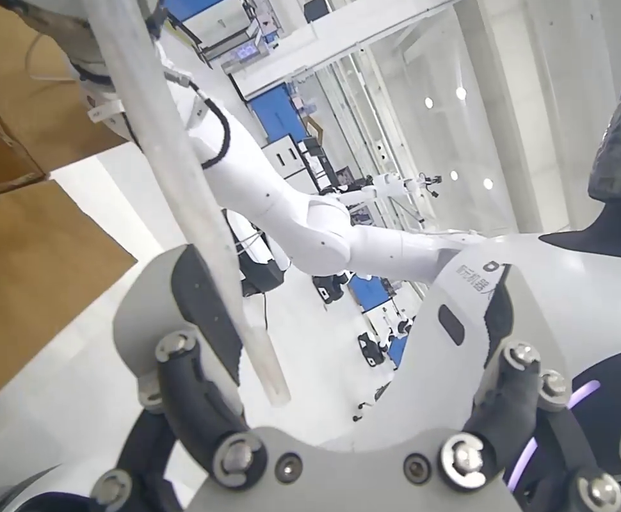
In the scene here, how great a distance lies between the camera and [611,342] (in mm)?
210

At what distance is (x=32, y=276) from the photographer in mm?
270

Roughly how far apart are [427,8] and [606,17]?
10.565 ft

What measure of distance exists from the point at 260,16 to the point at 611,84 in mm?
6725

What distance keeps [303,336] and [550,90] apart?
640.7cm

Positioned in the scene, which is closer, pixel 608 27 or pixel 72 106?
pixel 72 106

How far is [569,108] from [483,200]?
249.1cm

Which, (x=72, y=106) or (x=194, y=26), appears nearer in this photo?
(x=72, y=106)

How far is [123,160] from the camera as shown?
2020 mm

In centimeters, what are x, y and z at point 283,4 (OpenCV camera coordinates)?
(-54.1, -479.3, 572.8)

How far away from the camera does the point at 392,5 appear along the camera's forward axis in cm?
555.1

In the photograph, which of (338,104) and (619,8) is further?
(338,104)

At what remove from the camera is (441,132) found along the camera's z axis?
7000 mm

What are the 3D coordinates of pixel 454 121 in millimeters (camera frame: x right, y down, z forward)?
(3262, -3101, 6555)

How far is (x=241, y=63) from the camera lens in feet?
19.390

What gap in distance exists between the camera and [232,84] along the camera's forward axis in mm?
6299

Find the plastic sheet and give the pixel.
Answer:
(193, 171)

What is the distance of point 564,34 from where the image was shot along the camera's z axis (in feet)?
15.746
